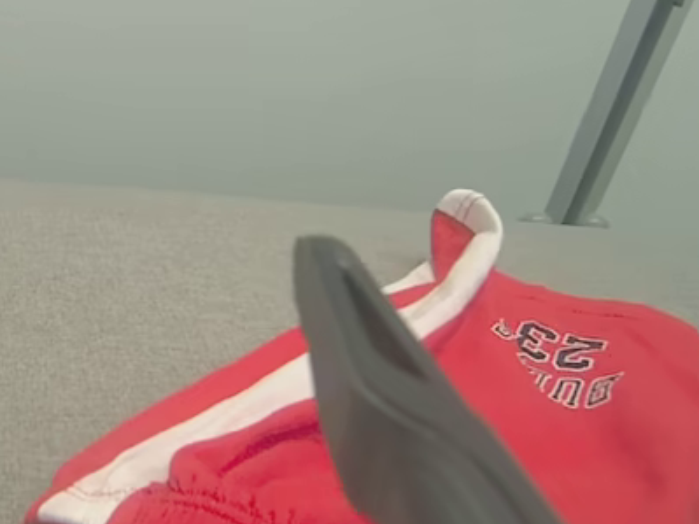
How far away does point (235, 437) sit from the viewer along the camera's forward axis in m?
0.250

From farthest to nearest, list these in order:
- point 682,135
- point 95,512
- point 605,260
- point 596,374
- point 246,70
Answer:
point 682,135, point 246,70, point 605,260, point 596,374, point 95,512

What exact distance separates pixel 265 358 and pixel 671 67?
71.7 cm

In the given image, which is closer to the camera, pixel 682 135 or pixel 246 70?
pixel 246 70

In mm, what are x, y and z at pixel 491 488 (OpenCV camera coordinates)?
(11, 18, 76)

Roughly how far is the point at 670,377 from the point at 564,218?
23.89 inches

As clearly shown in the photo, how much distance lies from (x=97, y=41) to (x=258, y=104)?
159 mm

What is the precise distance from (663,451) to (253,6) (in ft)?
1.761

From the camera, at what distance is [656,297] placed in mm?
513

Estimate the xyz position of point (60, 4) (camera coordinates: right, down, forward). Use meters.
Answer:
(-0.237, -0.215, 0.676)

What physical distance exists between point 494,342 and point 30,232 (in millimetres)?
213

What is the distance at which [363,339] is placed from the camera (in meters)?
0.091

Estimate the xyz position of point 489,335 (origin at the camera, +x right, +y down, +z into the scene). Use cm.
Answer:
(5.4, 2.9, 37.5)

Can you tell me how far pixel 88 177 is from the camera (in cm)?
76.3

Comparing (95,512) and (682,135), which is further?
(682,135)

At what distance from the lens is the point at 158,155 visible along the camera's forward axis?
0.777 metres

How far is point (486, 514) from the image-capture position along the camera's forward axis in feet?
0.241

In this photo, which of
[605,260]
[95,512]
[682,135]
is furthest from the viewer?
[682,135]

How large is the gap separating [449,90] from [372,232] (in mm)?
378

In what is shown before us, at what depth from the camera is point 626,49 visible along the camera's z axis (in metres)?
0.885

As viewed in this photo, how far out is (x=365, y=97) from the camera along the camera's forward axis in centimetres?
81.5

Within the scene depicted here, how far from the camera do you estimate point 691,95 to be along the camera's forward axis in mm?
928
